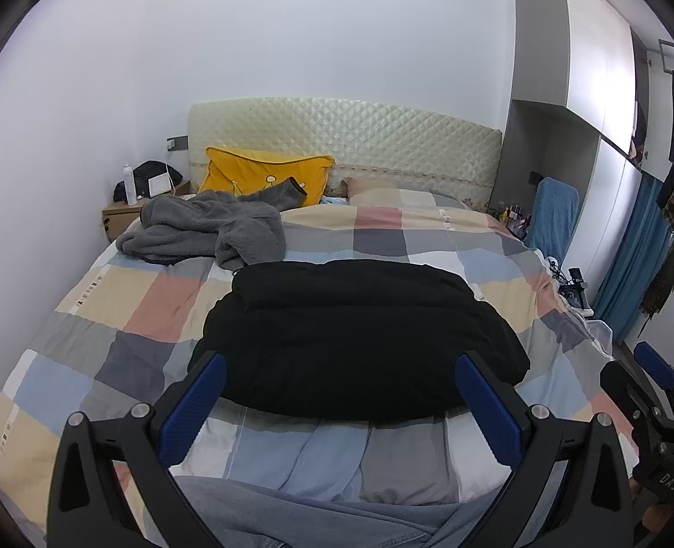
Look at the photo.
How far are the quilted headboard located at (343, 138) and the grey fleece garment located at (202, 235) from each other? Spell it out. eighty-six centimetres
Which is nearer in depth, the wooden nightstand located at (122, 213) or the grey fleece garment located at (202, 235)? the grey fleece garment
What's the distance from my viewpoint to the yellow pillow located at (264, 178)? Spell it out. one hundred eighteen centimetres
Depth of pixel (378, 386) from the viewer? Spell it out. thirty-five centimetres
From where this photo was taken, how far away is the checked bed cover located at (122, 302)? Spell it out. fifty-five centimetres
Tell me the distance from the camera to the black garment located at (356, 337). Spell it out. thirty-seven centimetres
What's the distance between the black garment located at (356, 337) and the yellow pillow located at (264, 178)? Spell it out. one hundred four centimetres
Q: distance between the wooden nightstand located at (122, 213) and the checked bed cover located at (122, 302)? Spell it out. eighty-two centimetres
